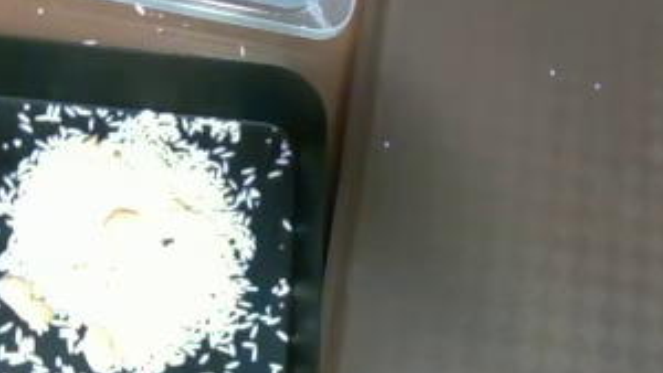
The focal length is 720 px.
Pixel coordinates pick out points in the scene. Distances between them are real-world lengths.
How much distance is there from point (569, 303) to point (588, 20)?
0.166m

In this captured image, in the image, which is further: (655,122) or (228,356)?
(655,122)

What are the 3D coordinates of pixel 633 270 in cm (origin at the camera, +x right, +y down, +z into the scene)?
(15.9, 4.4, 36.6)

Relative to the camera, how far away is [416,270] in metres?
0.347

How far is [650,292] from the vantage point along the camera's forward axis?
0.364m

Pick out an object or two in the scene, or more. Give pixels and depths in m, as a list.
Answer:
- rice [122,246]: 0.319 m

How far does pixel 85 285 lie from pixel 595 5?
315 mm

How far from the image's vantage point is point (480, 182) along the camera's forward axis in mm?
369

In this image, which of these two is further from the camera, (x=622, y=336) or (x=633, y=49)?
(x=633, y=49)

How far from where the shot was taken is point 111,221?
32.2 centimetres

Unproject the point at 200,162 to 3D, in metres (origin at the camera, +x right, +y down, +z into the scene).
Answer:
(-0.061, -0.011, 0.347)

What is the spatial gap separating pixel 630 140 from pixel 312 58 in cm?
18.0

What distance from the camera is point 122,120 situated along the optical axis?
0.349 metres

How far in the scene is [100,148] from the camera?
1.114ft

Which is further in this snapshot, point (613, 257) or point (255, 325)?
point (613, 257)

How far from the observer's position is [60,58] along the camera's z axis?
32.6 centimetres

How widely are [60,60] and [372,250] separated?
0.163 metres

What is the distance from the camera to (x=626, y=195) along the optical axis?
0.381 metres
